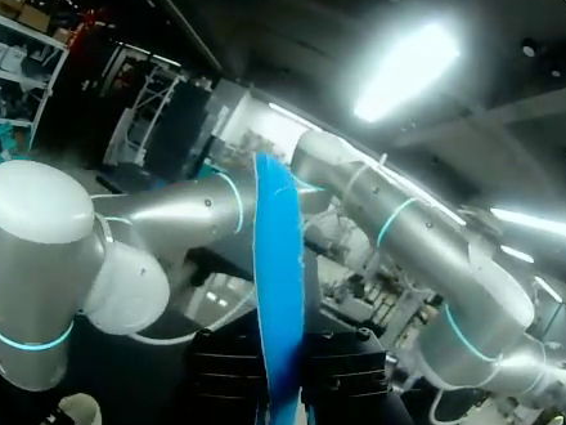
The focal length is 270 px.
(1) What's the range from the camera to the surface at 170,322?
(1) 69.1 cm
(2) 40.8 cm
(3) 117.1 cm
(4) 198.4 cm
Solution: 1
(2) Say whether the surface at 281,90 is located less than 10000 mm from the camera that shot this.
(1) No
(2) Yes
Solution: 2
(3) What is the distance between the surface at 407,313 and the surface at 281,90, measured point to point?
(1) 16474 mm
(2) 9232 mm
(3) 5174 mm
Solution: 3
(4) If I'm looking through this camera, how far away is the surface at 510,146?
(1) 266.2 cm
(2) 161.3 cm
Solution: 1
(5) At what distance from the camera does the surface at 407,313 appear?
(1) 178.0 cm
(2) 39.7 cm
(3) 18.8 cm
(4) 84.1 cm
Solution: 1
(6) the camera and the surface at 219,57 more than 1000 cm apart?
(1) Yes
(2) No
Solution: 2
